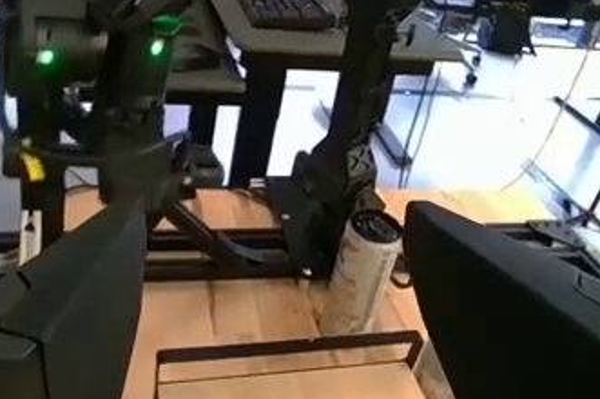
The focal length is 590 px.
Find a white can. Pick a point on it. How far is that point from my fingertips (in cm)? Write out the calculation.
Where the fingertips would meet: at (292, 220), depth ≈ 10.9 cm
White can: at (372, 238), depth ≈ 58.9 cm
Ahead = object depth - fingertip depth = 58.9 - 10.9 = 48.0 cm
Right of the fingertips ≈ 12.7 cm
Down from the fingertips ≈ 10.0 cm
Distance = √(ahead² + right² + down²) = √(48.0² + 12.7² + 10.0²) = 50.6 cm
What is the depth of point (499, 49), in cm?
417.9
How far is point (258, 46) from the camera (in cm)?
104.6
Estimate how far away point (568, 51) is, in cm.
449.7
